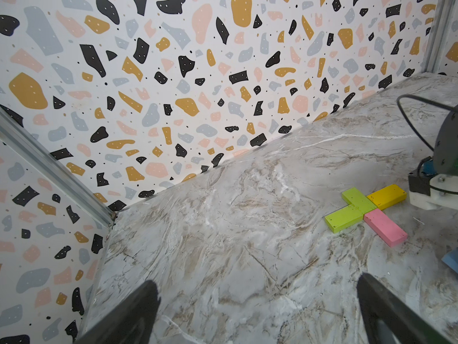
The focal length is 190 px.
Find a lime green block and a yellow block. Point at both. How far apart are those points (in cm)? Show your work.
Lime green block: pixel (346, 216), depth ≈ 34.3 cm
Yellow block: pixel (388, 196), depth ≈ 35.2 cm
Gap across the image ≈ 8.8 cm
Depth gap = 35.2 - 34.3 = 0.9 cm
Straight-line distance = sqrt(gap across the image^2 + depth gap^2) = sqrt(8.8^2 + 0.9^2) = 8.8 cm
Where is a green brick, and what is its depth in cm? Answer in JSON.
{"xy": [352, 195], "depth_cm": 37.3}
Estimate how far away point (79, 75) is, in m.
0.400
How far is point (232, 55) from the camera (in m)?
0.479
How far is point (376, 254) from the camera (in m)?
0.302
